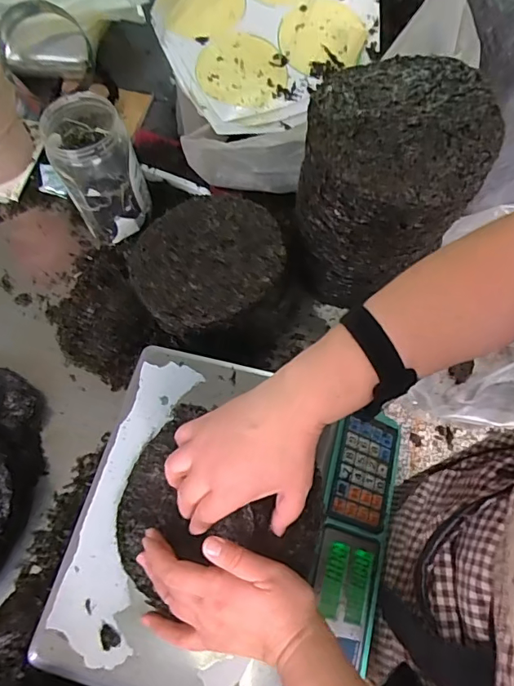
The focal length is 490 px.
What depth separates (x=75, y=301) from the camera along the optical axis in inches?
31.47

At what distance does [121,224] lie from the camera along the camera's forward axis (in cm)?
78.8

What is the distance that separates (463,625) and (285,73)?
0.830 metres

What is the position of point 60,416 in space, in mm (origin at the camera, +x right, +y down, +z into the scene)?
(-295, 110, 743)

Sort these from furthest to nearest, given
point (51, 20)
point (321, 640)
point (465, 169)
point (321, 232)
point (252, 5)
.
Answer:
point (51, 20)
point (252, 5)
point (321, 232)
point (465, 169)
point (321, 640)

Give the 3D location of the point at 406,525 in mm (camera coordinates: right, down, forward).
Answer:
(156, 190, 515)

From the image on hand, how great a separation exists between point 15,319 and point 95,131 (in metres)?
0.324

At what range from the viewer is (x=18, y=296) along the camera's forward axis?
820 millimetres

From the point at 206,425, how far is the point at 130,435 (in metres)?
0.140

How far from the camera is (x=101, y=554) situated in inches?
18.91

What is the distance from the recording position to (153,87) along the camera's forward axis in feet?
3.655

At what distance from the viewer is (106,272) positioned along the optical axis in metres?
0.773

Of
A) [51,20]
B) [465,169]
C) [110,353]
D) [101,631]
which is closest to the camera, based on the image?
[101,631]

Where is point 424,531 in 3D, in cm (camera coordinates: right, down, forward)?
(16.3, 18.3, 48.1)

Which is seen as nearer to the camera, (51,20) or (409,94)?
(409,94)

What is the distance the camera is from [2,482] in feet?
2.091

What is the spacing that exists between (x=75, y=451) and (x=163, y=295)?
27.7cm

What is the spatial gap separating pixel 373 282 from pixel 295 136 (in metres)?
0.234

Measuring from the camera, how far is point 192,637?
427mm

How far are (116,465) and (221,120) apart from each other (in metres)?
0.568

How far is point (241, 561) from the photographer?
1.318 feet

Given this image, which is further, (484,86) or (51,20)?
(51,20)

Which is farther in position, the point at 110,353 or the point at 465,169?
the point at 110,353
